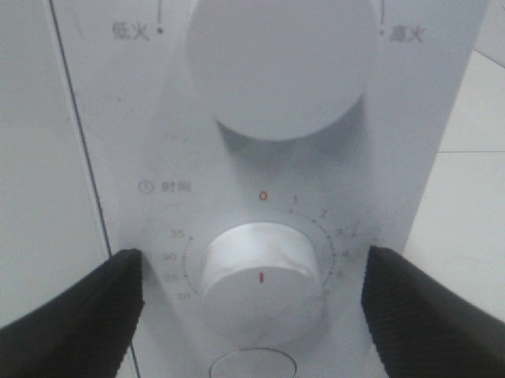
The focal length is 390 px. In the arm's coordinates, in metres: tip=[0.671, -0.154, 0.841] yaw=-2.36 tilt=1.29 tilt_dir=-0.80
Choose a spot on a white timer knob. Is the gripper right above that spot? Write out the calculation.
White timer knob: at (263, 272)
Spot straight below the gripper: (253, 276)
Error right in the picture ≈ 0.002 m
Error up in the picture ≈ -0.008 m
Picture right, in the arm's axes = (cos(yaw), sin(yaw)) = (cos(-2.36), sin(-2.36)) = (-0.710, -0.704)
Picture up, in the arm's axes = (-sin(yaw), cos(yaw)) = (0.704, -0.710)
Move = error right × picture right + error up × picture up = 0.002 × (-0.710, -0.704) + (-0.008) × (0.704, -0.710) = (-0.007, 0.004) m
Goal = tip + move = (0.671, -0.154) + (-0.007, 0.004) = (0.664, -0.150) m
Length of the move = √((-0.007)² + 0.004²) = 0.008 m
Lined up (within 0.02 m)? 0.008 < 0.02, so yes
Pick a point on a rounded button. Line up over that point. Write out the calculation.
Rounded button: at (252, 365)
Spot straight below the gripper: (253, 276)
Error right in the picture ≈ 0.004 m
Error up in the picture ≈ 0.004 m
Picture right, in the arm's axes = (cos(yaw), sin(yaw)) = (cos(-2.36), sin(-2.36)) = (-0.710, -0.704)
Picture up, in the arm's axes = (-sin(yaw), cos(yaw)) = (0.704, -0.710)
Move = error right × picture right + error up × picture up = 0.004 × (-0.710, -0.704) + 0.004 × (0.704, -0.710) = (0.000, -0.006) m
Goal = tip + move = (0.671, -0.154) + (0.000, -0.006) = (0.671, -0.160) m
Length of the move = √(0.000² + (-0.006)²) = 0.006 m
Lined up before the move (within 0.02 m)? 0.006 < 0.02, so yes
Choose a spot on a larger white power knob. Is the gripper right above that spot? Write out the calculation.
Larger white power knob: at (281, 64)
Spot straight below the gripper: (253, 276)
Error right in the picture ≈ 0.001 m
Error up in the picture ≈ -0.005 m, after correcting for the viewing angle (in raw pixels, the point is above the landing spot)
Picture right, in the arm's axes = (cos(yaw), sin(yaw)) = (cos(-2.36), sin(-2.36)) = (-0.710, -0.704)
Picture up, in the arm's axes = (-sin(yaw), cos(yaw)) = (0.704, -0.710)
Move = error right × picture right + error up × picture up = 0.001 × (-0.710, -0.704) + (-0.005) × (0.704, -0.710) = (-0.004, 0.003) m
Goal = tip + move = (0.671, -0.154) + (-0.004, 0.003) = (0.667, -0.151) m
Length of the move = √((-0.004)² + 0.003²) = 0.005 m
Lined up (within 0.02 m)? 0.005 < 0.02, so yes
